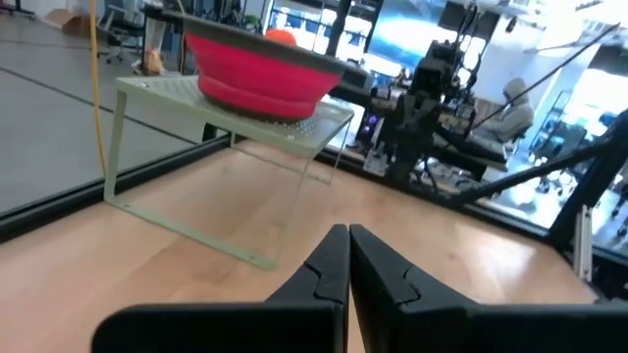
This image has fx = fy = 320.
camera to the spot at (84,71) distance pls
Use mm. 3960 mm
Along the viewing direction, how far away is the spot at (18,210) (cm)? 31 cm
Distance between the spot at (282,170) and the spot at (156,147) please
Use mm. 2308 mm
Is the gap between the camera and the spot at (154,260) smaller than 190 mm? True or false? false
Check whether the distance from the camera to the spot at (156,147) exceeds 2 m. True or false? true
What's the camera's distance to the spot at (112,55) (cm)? 471 cm
